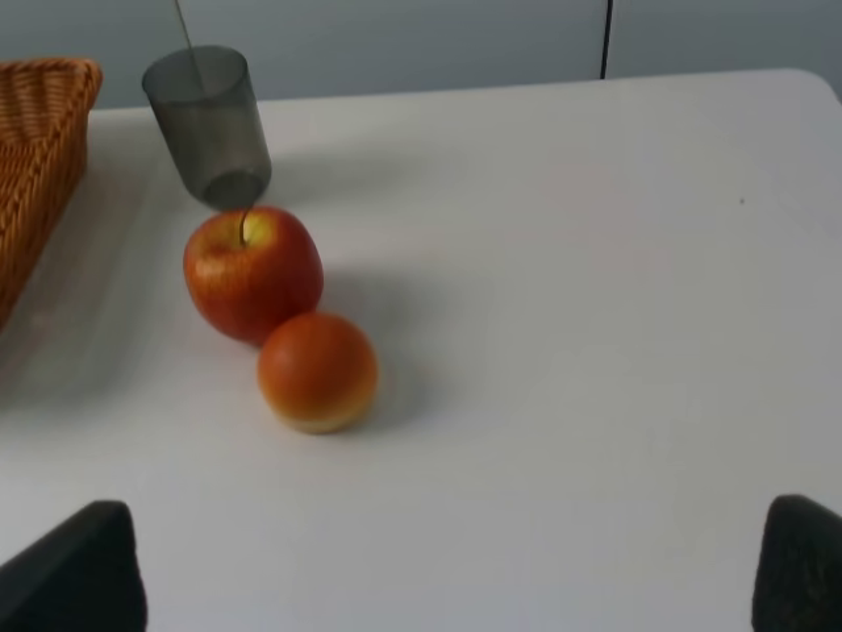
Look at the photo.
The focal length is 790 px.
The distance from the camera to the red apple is 17.1 in.
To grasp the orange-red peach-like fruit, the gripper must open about 2.5 in.
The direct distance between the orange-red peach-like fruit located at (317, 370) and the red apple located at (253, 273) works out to 2.7 in.
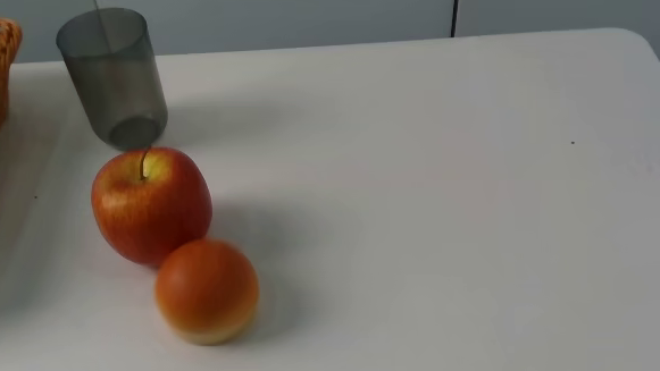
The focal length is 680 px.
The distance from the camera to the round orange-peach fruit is 16.1 in.
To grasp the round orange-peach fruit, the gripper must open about 2.5 in.
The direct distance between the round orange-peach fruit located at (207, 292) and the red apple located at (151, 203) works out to 2.8 in.
